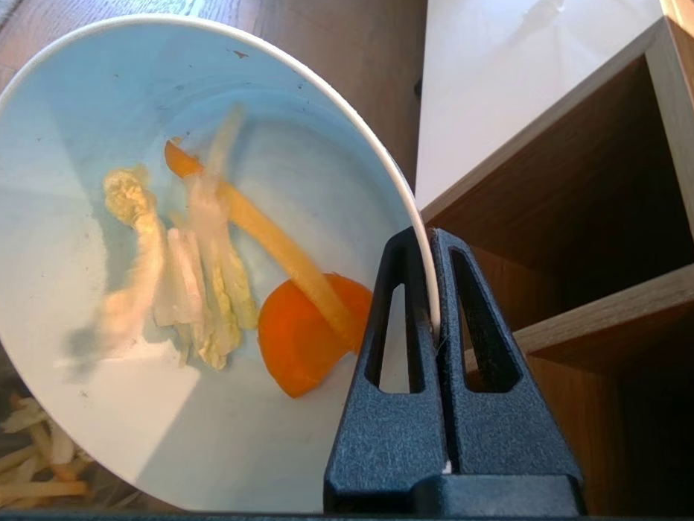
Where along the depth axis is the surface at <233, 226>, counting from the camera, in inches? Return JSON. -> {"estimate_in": 6.3}
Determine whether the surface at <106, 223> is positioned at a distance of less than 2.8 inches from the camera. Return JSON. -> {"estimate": false}
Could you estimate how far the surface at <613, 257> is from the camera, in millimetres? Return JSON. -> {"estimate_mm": 521}
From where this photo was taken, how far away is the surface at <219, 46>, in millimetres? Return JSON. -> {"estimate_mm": 113}
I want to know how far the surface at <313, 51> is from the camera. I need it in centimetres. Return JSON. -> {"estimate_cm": 80.9}
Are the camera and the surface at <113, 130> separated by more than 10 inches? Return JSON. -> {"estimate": false}
